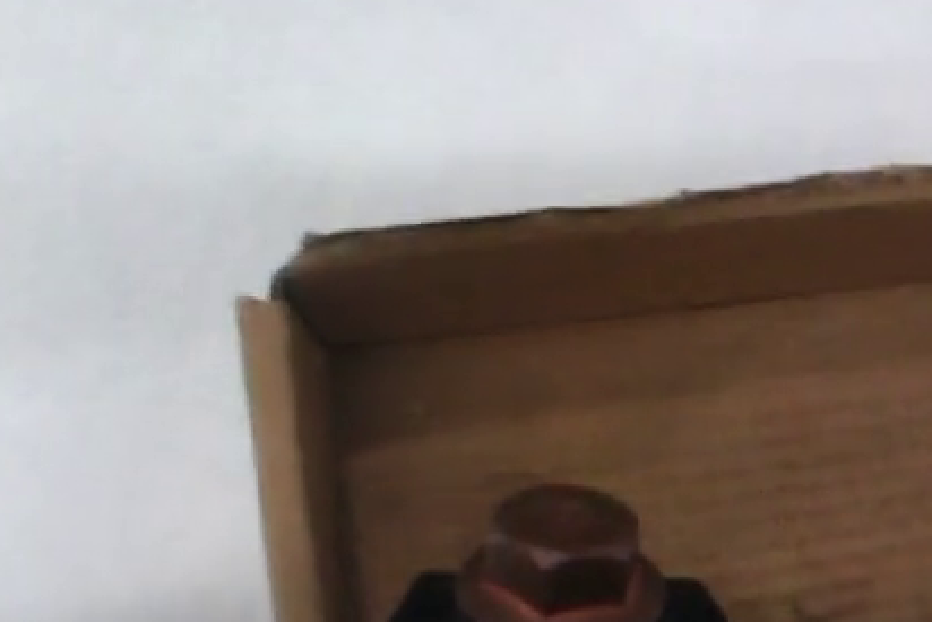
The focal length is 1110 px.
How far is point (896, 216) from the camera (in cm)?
17.0
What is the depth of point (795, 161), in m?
0.207
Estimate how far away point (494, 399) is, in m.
0.184
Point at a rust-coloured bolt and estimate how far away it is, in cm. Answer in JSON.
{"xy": [559, 580], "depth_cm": 10.2}
